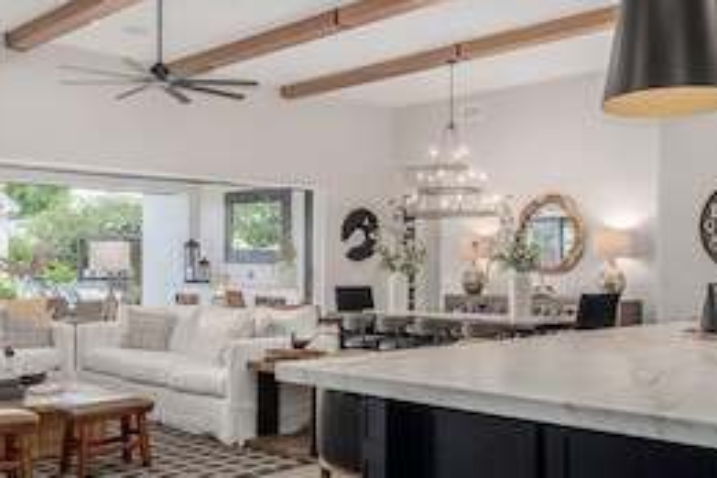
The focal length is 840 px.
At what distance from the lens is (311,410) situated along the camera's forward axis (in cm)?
591

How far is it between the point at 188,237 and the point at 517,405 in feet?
39.3

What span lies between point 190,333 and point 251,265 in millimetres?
5938

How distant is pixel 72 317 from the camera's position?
31.1 ft

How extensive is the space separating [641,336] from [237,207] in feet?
32.9

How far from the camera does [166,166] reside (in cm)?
918

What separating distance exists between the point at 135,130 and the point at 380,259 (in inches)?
124

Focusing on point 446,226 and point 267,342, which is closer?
point 267,342

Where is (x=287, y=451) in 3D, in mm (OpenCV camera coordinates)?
(-436, 1351, 5267)

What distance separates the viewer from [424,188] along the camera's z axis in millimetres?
9856

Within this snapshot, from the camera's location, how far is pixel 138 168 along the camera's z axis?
29.4ft

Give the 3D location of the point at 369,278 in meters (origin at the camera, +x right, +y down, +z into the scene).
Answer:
(0.18, 0.55, 11.12)

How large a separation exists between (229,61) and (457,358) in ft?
19.8

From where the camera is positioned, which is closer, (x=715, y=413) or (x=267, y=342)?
(x=715, y=413)

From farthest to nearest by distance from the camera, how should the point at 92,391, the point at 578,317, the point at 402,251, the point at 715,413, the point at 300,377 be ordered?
the point at 402,251 > the point at 578,317 > the point at 92,391 > the point at 300,377 > the point at 715,413

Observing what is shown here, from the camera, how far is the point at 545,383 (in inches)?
85.4

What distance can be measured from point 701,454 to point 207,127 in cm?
825

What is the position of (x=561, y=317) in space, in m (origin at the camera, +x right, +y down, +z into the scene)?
(2.01, 0.78, 8.02)

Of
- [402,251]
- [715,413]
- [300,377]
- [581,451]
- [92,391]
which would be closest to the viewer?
[715,413]

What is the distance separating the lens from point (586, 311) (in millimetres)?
7601

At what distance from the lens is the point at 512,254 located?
8.04m

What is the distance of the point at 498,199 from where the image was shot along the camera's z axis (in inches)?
372

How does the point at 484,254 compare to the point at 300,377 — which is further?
the point at 484,254
